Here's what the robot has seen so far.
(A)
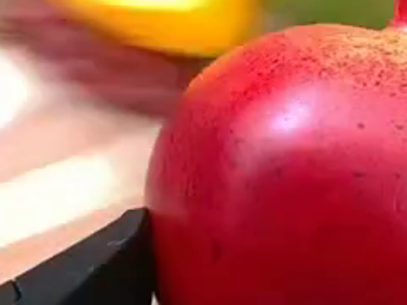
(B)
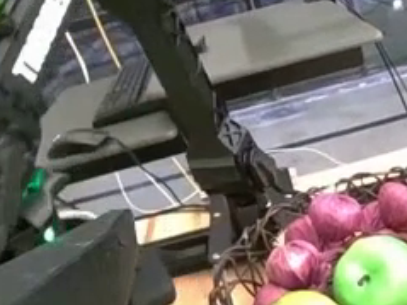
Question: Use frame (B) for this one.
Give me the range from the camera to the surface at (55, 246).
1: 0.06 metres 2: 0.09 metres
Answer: 2: 0.09 metres

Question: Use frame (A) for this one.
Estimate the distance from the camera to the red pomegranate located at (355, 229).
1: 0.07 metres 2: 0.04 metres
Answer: 1: 0.07 metres

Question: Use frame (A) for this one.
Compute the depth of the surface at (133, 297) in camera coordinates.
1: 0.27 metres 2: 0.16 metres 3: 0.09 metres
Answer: 3: 0.09 metres

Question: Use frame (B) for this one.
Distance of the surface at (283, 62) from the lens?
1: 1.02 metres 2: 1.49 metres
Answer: 1: 1.02 metres

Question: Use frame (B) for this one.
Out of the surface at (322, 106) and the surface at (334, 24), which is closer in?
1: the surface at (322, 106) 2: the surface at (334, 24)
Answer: 2: the surface at (334, 24)

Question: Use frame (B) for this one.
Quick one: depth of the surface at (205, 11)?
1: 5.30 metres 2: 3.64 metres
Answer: 2: 3.64 metres

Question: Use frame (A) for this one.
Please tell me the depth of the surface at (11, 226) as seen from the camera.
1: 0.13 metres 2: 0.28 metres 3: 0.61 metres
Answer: 2: 0.28 metres

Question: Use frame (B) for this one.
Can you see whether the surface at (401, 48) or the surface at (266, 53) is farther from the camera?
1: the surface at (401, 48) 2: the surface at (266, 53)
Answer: 1: the surface at (401, 48)

